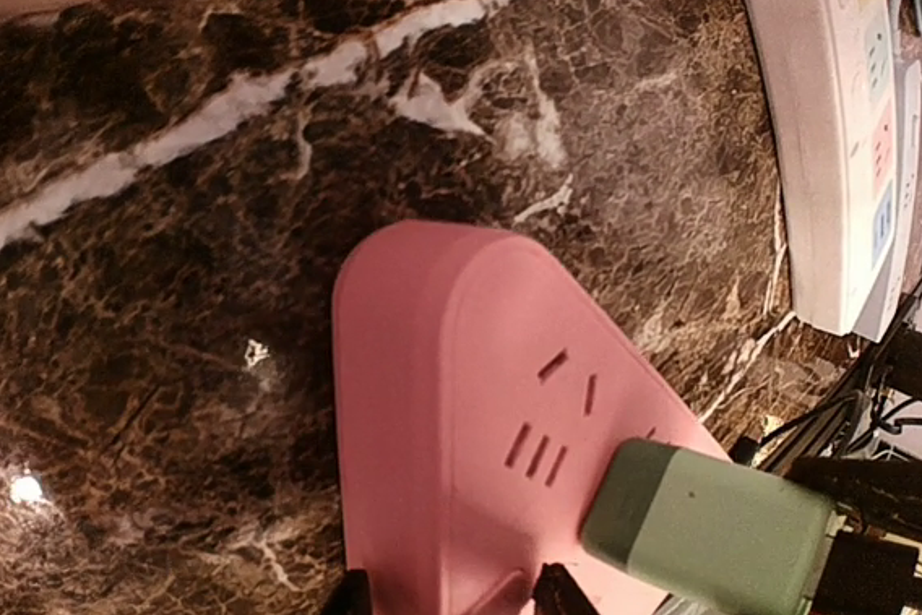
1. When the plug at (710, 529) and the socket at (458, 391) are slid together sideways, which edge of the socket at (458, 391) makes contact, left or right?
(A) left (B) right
(B)
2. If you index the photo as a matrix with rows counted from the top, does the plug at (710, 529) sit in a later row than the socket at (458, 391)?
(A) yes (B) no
(A)
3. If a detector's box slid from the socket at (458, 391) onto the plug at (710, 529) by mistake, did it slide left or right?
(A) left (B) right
(B)
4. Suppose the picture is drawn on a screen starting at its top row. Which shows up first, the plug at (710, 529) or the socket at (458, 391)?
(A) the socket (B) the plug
(A)
